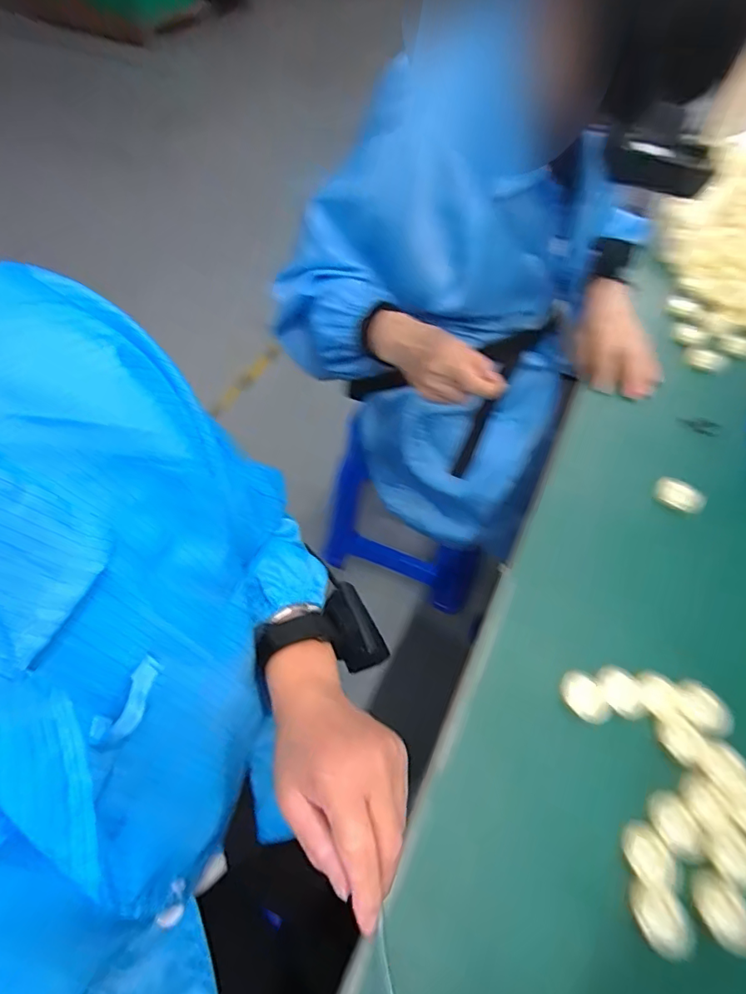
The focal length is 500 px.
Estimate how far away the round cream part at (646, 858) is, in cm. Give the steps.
Edges: (629, 825), (675, 886)
Physical size ≈ 5.2 cm
Apparent size = √((675 − 629)² + (886 − 825)²) = 76 px
Distance from the camera = focal length × physical size / apparent size = 500 × 5.2 / 76 = 34.2 cm
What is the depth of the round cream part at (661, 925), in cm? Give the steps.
Edges: (639, 880), (680, 960)
Physical size ≈ 5.8 cm
Apparent size = √((680 − 639)² + (960 − 880)²) = 90 px
Distance from the camera = focal length × physical size / apparent size = 500 × 5.8 / 90 = 32.2 cm
